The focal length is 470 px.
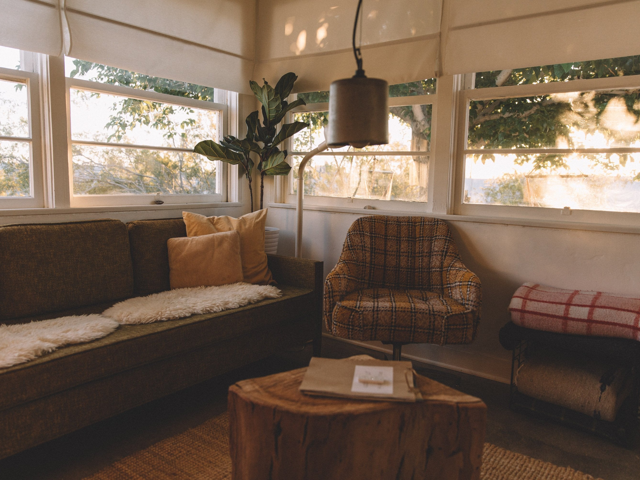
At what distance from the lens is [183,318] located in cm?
216

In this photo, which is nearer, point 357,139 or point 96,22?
point 357,139

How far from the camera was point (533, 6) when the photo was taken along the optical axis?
8.08ft

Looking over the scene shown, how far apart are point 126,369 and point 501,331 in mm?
1758

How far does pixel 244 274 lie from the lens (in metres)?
2.83

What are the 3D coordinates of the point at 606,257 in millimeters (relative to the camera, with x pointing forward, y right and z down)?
(2409, 1451, 87)

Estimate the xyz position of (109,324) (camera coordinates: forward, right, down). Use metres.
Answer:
(1.97, -0.89, 0.36)

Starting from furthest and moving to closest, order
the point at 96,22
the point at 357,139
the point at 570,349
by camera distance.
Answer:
1. the point at 96,22
2. the point at 570,349
3. the point at 357,139

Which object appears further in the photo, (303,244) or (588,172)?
(303,244)

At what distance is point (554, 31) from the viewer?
2.41m

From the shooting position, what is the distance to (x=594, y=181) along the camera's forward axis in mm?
2485

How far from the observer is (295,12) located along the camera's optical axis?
132 inches

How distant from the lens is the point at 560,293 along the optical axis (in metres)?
2.34

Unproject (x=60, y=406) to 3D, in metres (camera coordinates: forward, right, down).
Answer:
(1.68, -0.94, 0.60)

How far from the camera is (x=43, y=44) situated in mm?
2351

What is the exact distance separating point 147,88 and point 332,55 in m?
1.24

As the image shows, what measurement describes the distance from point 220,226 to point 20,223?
1.06m

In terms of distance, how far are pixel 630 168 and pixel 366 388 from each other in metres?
1.91

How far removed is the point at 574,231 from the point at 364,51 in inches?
66.0

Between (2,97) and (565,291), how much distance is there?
9.94 ft

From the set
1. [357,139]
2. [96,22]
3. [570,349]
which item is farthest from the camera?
[96,22]

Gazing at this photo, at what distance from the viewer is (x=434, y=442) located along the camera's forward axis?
1364 mm

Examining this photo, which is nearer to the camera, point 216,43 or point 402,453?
point 402,453
